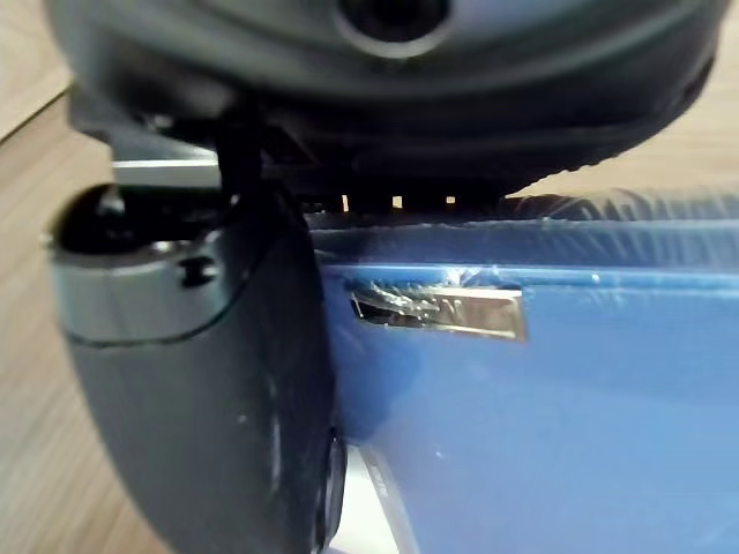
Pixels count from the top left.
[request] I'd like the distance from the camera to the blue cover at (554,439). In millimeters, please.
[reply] ~90 millimetres.
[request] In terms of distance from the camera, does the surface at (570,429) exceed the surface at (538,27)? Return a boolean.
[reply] True
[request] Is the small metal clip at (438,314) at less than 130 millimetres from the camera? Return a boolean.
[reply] True
